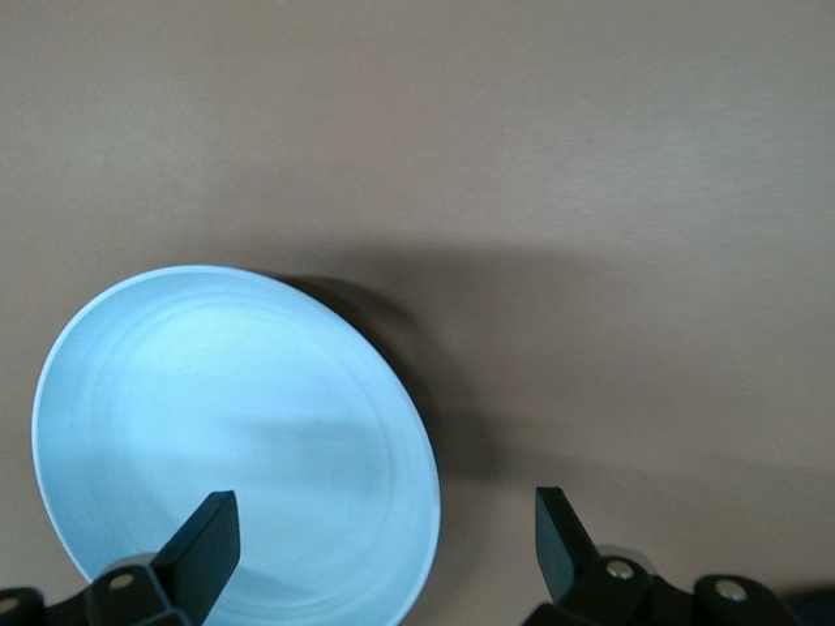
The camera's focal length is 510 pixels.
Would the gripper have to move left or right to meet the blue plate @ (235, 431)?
left
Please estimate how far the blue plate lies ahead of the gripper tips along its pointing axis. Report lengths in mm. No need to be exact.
88 mm
